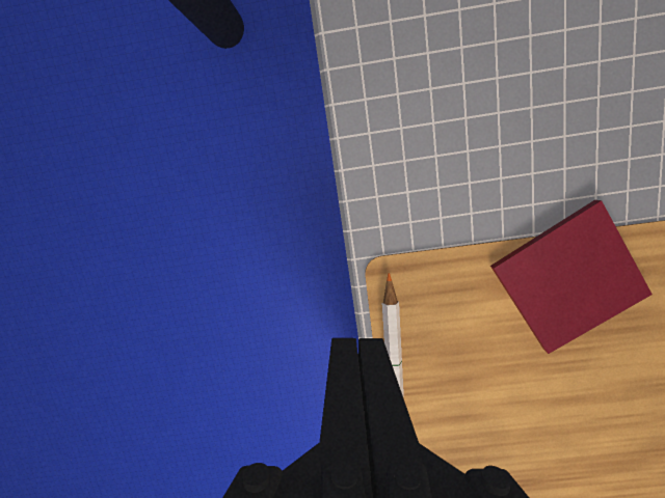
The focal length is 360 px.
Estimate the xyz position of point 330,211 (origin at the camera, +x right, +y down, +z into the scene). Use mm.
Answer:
(-4, -99, 925)

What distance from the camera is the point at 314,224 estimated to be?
3.063ft

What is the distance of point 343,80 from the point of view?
0.153 meters

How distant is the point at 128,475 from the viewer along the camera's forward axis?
113.5 centimetres

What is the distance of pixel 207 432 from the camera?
1092mm

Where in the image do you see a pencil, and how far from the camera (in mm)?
(393, 330), 170 mm

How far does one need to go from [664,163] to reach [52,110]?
1142mm

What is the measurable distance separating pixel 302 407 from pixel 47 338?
76.5 cm

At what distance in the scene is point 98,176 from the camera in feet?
2.991

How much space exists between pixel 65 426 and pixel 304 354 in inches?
30.84

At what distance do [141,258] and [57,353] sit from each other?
1.321 feet

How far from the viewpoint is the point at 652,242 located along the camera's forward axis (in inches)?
6.54

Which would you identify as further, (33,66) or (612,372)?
(33,66)

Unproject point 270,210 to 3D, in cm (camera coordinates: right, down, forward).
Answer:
(-16.1, -10.1, 92.6)

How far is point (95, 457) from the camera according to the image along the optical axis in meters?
1.120

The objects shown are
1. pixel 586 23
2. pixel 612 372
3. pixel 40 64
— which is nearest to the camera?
pixel 586 23

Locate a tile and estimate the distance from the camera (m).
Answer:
[572,277], 0.166 m

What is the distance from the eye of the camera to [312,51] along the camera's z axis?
0.835 meters

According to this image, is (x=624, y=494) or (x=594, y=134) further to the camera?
(x=624, y=494)
